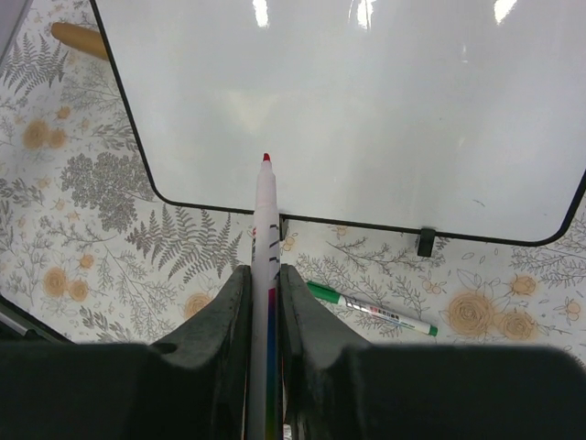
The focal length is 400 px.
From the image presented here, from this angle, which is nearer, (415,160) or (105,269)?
(415,160)

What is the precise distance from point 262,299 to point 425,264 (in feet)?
1.068

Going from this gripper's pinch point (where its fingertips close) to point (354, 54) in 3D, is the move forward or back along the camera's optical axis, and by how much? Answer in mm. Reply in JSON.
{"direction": "forward", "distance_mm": 163}

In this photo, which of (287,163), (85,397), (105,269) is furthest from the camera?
(105,269)

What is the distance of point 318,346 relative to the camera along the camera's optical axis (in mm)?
74

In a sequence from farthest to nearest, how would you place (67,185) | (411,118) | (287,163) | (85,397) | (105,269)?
(67,185)
(105,269)
(287,163)
(411,118)
(85,397)

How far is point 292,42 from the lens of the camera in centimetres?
31.8

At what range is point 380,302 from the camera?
1.371 ft

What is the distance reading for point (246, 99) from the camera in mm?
359

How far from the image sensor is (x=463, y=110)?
1.035ft

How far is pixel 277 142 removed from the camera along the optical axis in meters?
0.378

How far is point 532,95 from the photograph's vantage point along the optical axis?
0.972 feet

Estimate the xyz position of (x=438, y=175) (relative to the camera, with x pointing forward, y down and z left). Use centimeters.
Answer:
(35.4, -3.9, -12.6)

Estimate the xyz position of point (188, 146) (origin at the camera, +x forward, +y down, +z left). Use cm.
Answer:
(40.9, -7.7, 11.0)

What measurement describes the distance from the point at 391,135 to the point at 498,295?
0.636ft

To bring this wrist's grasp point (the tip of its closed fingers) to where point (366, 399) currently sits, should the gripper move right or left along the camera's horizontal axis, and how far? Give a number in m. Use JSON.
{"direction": "right", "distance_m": 0.017}

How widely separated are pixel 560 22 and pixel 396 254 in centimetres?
23.4

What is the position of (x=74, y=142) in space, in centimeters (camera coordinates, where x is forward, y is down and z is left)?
(53.3, -10.8, 30.6)

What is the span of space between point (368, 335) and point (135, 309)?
28.0 centimetres

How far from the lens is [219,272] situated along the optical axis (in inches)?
18.11

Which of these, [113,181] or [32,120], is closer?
[113,181]

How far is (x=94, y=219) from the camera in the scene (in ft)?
1.665

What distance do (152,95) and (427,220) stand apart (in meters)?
0.293

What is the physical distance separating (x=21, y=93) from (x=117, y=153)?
21.0 centimetres

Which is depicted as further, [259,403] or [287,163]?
[287,163]

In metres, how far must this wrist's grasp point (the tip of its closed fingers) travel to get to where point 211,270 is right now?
0.327

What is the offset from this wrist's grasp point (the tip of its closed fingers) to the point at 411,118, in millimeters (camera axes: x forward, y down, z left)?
(181, -102, -107)
